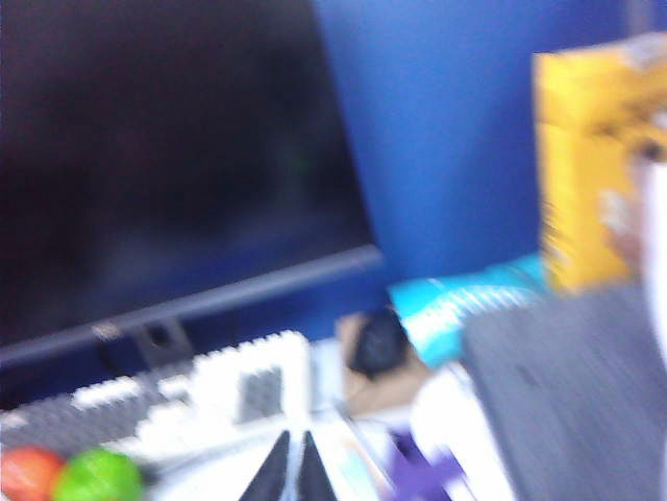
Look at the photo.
> Lateral shift needed to align the end effector with the monitor at (167, 157)?
a) right 161 mm
b) left 161 mm
b
> What's the depth to the monitor at (167, 157)?
a) 447 mm
b) 299 mm
c) 200 mm
a
